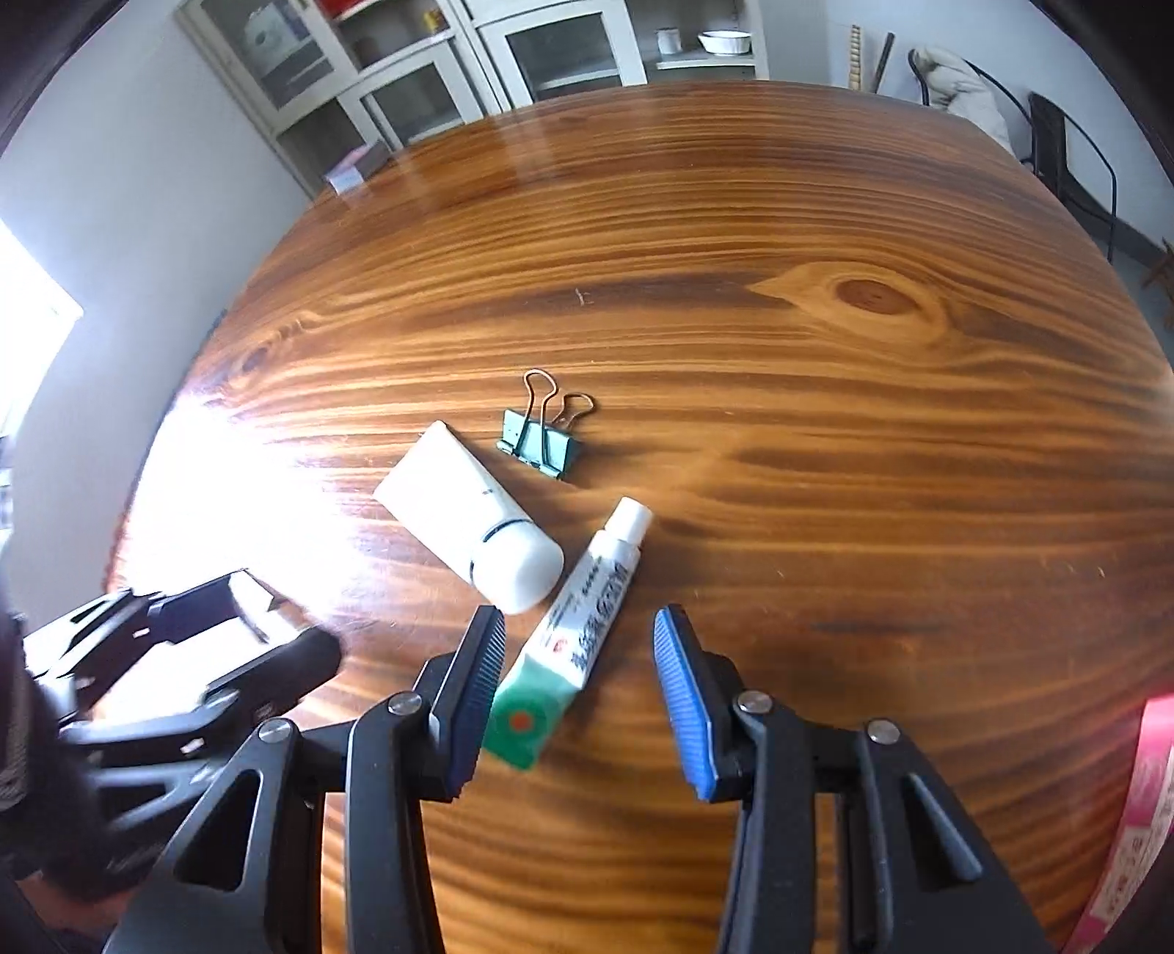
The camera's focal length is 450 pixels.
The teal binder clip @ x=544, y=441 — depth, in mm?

roughly 163mm

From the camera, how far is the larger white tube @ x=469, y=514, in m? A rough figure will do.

roughly 0.15m

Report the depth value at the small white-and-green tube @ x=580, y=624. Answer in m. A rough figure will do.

roughly 0.13m

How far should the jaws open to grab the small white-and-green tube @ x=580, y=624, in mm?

roughly 20mm

